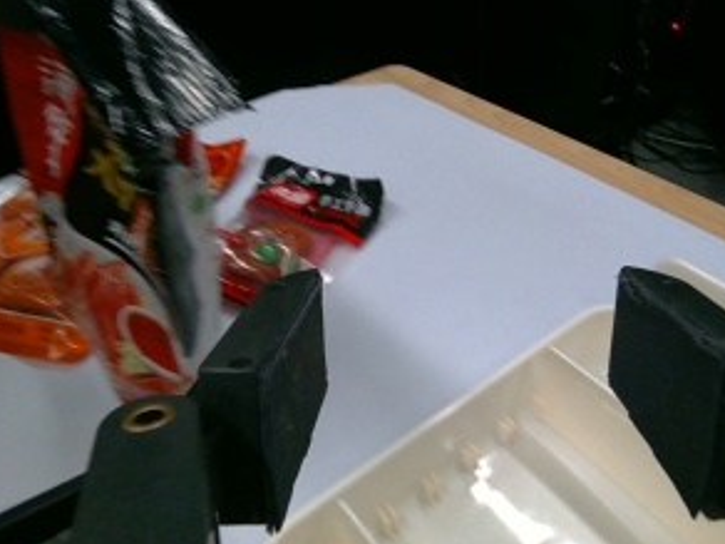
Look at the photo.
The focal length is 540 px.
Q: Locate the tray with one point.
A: column 495, row 493
